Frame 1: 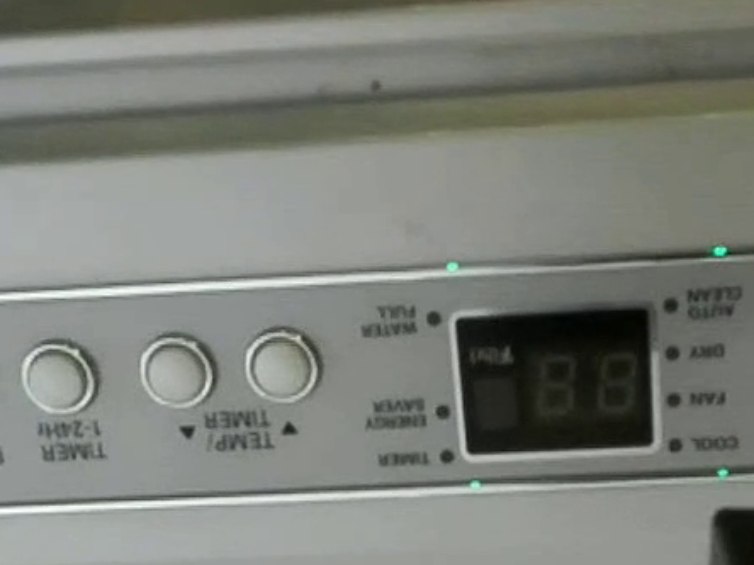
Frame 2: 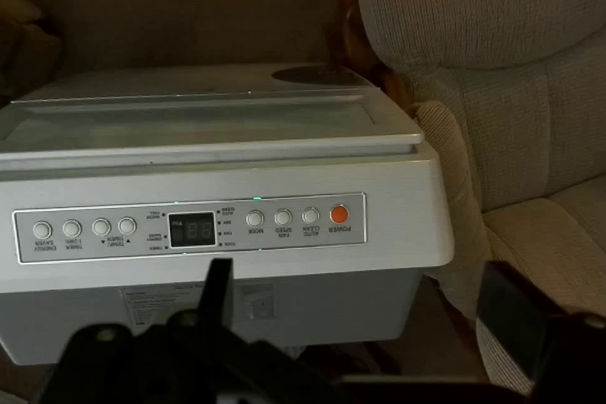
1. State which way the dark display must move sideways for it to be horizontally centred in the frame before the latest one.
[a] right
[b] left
b
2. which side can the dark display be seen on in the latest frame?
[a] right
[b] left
b
